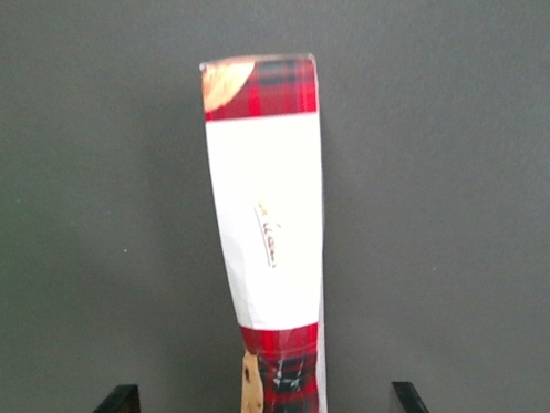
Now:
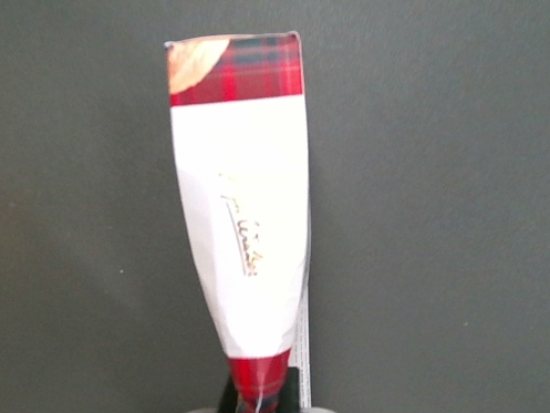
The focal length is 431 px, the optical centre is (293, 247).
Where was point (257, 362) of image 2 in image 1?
moved
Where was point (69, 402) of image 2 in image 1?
[95, 364]
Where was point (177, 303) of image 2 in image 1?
[177, 275]
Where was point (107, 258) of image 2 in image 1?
[110, 240]
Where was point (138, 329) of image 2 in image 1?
[146, 299]
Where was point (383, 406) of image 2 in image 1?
[362, 347]
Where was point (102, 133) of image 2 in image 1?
[89, 128]
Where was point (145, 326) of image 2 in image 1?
[151, 296]
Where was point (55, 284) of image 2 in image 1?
[68, 266]
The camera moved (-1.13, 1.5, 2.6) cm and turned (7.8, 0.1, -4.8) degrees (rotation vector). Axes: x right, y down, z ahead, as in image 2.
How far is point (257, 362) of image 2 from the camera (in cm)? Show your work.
Same point in image 1: it moved, so can't triangulate
Depth by eye: about 12.0 cm
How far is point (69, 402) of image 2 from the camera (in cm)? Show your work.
Same point in image 1: (95, 364)
Lens distortion: small
Corrected for the turn = (95, 364) rotated by (-7.8, -0.1, 4.8) degrees = (73, 412)
Shift in y = 412 - 402 = 10 px
Pixels from centre = 412 - 247 = 165 px
Depth = (focal length * move down - pixels from centre * move ahead) / shift = (431 * 1.5 - 165 * 2.6) / 10 = (646.5 - 429) / 10 = 217.5 / 10 = 21.8 cm
